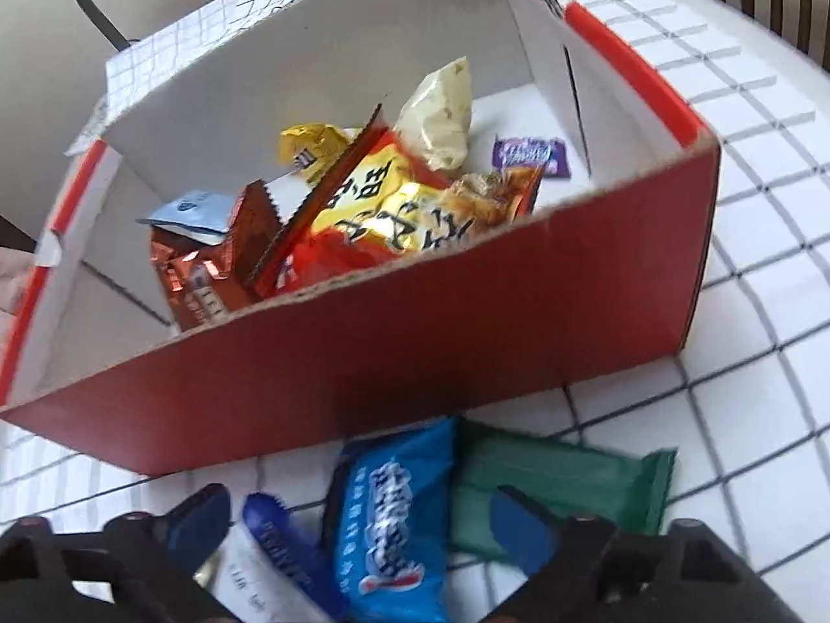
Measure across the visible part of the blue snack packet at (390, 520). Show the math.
Actual span ≈ 3.6 cm
Opposite edges: (341, 519), (447, 522)
Span in pixels = √((447 − 341)² + (522 − 519)²) = 106 px
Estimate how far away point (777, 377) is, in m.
0.138
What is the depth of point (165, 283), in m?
0.221
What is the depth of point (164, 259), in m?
0.222
